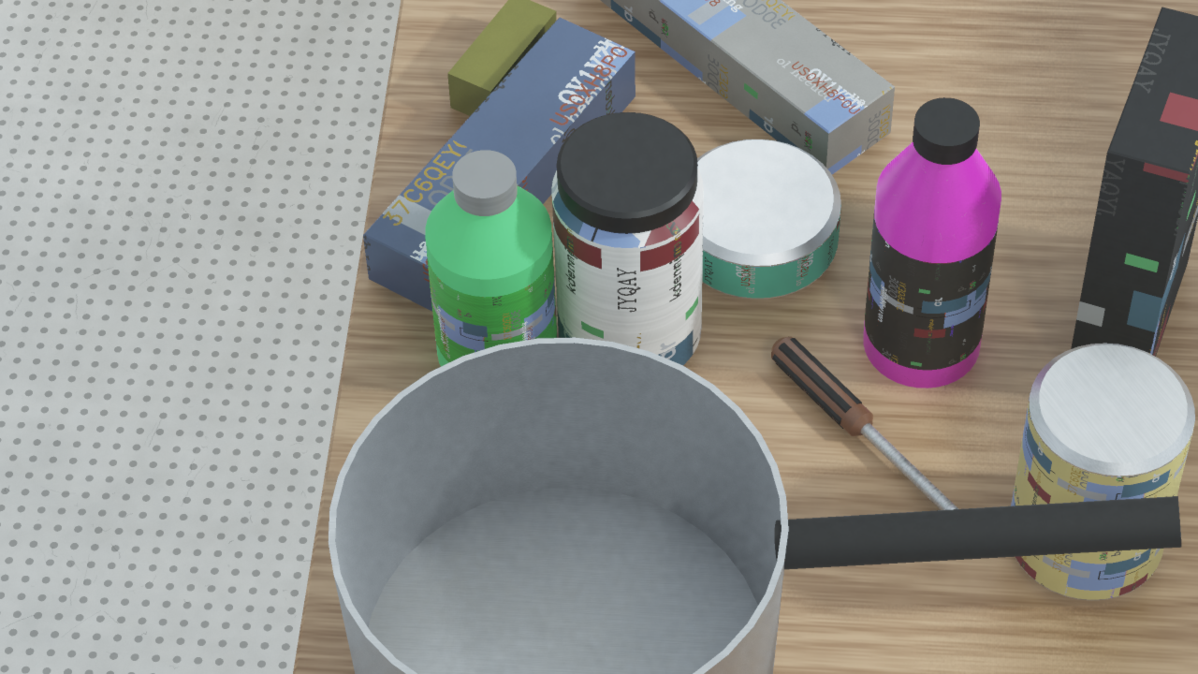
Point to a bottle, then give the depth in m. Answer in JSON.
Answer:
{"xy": [489, 260], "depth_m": 1.353}

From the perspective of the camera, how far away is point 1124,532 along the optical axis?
120.8 centimetres

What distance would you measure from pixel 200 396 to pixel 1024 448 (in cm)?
114.0

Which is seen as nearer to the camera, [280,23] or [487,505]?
[487,505]

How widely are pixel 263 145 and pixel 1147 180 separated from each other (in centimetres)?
131.5

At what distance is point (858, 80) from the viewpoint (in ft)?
4.936

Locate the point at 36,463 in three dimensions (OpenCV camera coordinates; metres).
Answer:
(-0.448, 0.101, 2.285)

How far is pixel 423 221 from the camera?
145.2 cm

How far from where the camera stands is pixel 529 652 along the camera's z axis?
1333mm

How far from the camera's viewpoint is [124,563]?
87.61 inches

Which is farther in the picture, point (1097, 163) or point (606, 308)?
point (1097, 163)

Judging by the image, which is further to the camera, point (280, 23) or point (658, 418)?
point (280, 23)

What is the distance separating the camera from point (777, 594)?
4.055 feet

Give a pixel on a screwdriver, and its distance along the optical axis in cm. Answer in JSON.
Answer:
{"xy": [846, 409], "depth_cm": 140.1}

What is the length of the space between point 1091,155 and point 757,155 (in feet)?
0.606

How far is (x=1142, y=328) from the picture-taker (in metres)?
1.372

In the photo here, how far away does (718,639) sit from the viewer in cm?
133.5

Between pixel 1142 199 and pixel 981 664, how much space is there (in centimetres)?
22.7

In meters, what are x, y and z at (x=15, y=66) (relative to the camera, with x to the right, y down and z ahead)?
(-0.520, -0.241, 2.552)
